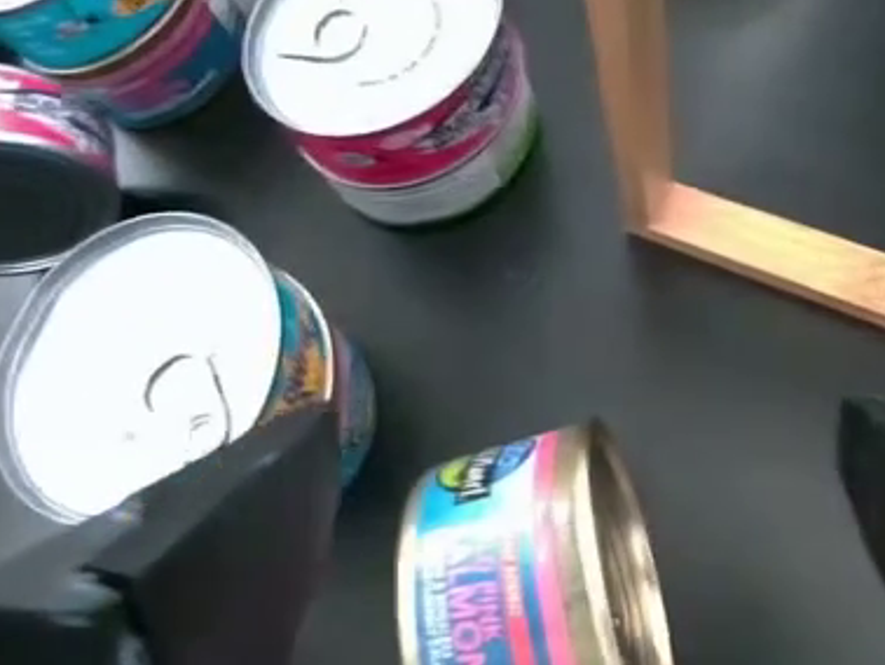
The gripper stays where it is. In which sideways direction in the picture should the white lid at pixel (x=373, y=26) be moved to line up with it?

right

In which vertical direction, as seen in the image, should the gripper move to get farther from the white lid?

down

